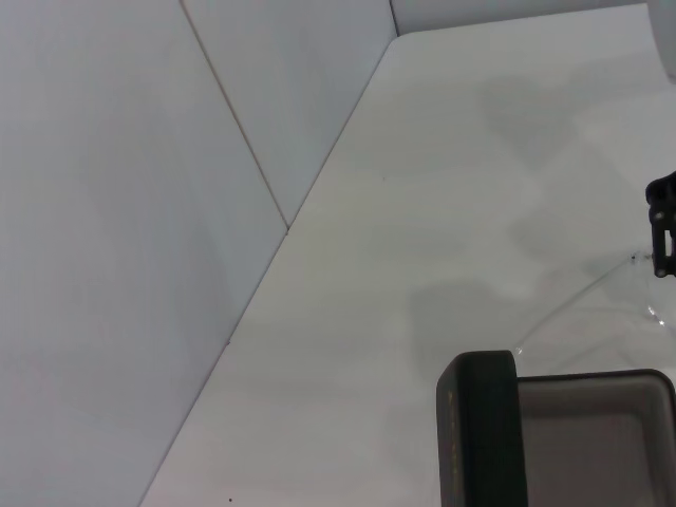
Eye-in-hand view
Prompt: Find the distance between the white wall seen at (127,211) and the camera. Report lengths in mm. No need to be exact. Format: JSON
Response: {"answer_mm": 451}

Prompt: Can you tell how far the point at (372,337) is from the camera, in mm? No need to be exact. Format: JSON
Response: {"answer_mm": 523}

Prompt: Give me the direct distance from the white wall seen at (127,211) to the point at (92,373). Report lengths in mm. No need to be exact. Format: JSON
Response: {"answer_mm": 112}

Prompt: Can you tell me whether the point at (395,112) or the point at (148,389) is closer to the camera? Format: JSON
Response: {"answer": "point at (148,389)"}

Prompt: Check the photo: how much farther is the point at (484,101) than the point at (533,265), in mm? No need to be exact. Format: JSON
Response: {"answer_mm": 192}

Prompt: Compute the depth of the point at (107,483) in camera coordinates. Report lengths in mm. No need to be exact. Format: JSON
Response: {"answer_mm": 449}

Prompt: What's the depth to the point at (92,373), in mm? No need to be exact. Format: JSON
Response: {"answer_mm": 431}

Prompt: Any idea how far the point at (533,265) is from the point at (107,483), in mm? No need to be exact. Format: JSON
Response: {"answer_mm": 361}

